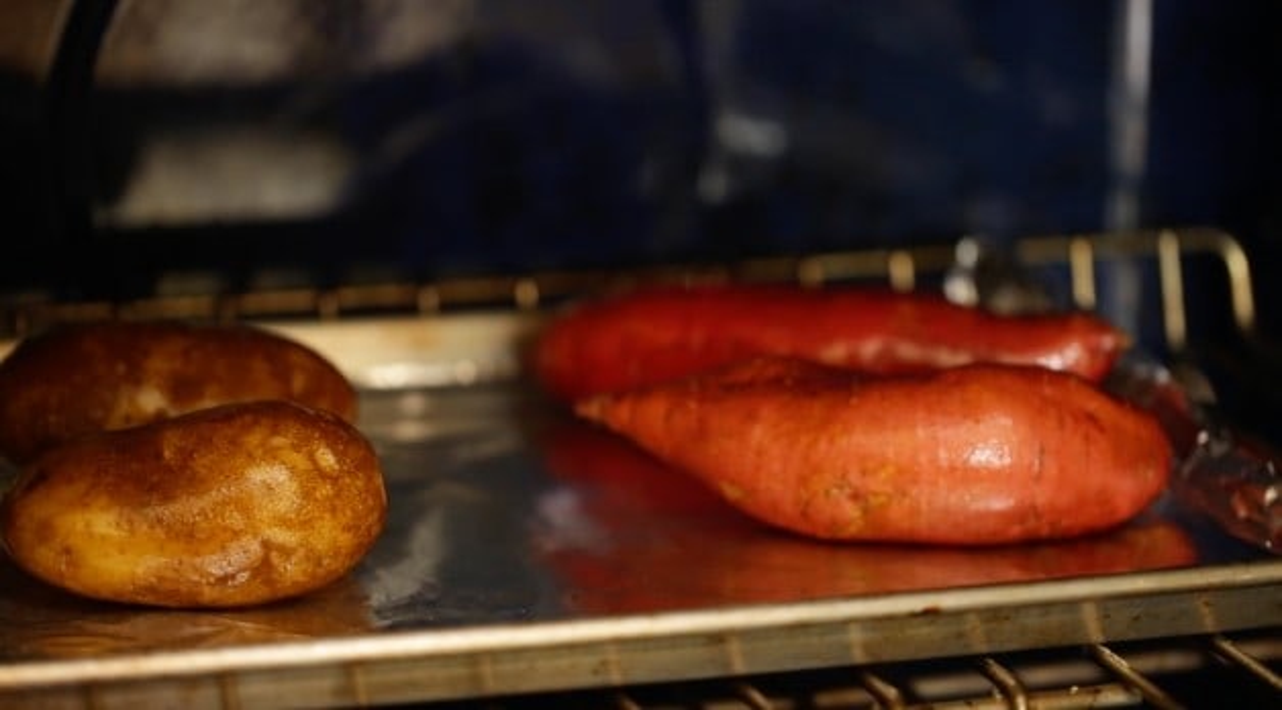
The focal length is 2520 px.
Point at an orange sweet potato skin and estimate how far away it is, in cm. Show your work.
Pixel: (903, 447)
Edges: (576, 407), (1168, 472)
Apparent size = √((1168 - 576)² + (472 - 407)²) = 596 px
Physical size ≈ 17.5 cm
Distance = focal length · physical size / apparent size = 2520 · 17.5 / 596 = 74.0 cm
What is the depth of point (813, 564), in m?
0.731
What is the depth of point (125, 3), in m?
0.900
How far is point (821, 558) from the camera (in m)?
0.738
